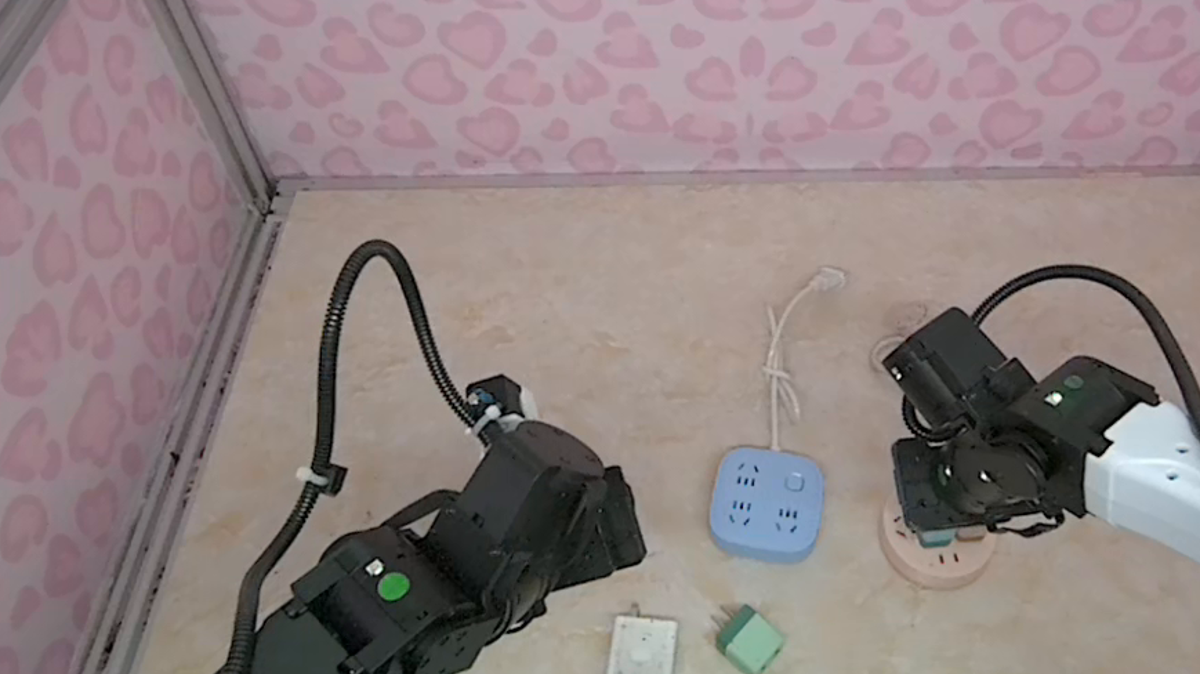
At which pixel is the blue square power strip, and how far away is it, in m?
(771, 503), 0.935 m
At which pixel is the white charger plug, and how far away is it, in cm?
(640, 647), 85.3 cm
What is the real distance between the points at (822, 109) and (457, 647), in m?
0.808
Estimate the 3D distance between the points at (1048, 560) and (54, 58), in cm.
98.9
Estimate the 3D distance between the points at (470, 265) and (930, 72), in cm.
55.9
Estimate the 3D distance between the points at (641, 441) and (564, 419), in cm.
8.3
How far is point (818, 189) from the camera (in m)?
1.229
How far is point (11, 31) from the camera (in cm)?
79.6
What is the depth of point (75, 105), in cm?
93.7
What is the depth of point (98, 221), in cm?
97.0
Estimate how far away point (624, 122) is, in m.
1.205
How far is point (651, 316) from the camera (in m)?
1.108
